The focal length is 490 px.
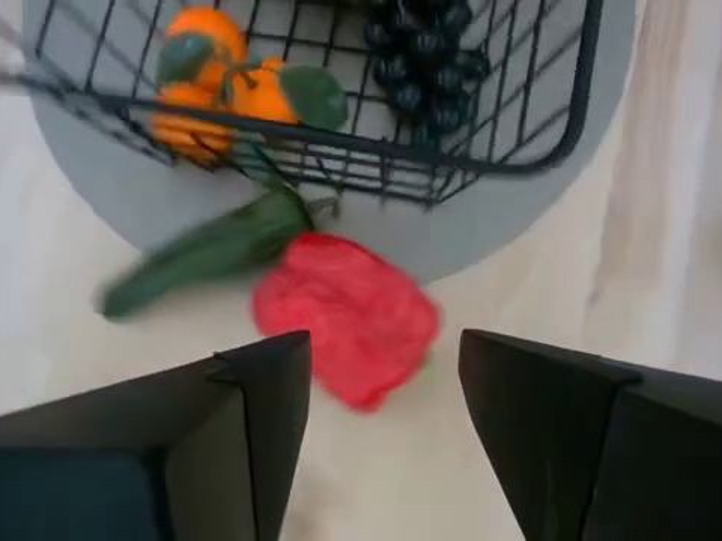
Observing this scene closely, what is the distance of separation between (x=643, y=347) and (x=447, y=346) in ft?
0.363

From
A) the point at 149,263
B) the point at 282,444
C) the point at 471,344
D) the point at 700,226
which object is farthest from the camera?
the point at 700,226

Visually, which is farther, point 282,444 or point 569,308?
point 569,308

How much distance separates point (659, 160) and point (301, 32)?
22.9 cm

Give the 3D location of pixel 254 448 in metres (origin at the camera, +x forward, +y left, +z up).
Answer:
(0.065, 0.014, -0.024)

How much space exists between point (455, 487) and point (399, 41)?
240mm

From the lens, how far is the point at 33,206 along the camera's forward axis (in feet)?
0.904

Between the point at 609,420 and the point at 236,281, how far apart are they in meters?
0.235

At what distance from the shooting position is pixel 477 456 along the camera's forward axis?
0.870 ft

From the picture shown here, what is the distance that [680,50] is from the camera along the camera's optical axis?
0.309m

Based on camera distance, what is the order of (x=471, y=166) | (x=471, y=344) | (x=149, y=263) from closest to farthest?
(x=471, y=344), (x=471, y=166), (x=149, y=263)

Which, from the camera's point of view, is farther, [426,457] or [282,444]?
[426,457]

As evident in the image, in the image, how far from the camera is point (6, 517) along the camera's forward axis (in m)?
0.037

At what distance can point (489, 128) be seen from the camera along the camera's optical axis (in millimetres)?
291

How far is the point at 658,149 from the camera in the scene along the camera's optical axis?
0.298 metres

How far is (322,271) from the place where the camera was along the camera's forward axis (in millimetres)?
215

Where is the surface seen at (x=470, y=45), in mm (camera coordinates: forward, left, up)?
(295, -65, 134)

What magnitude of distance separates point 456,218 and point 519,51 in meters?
0.109

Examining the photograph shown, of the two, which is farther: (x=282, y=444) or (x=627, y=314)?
(x=627, y=314)

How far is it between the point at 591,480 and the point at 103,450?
60 mm

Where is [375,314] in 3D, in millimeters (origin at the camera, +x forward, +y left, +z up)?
(213, -6, -19)

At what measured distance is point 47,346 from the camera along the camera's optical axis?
264 mm

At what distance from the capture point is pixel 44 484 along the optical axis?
3.7 centimetres
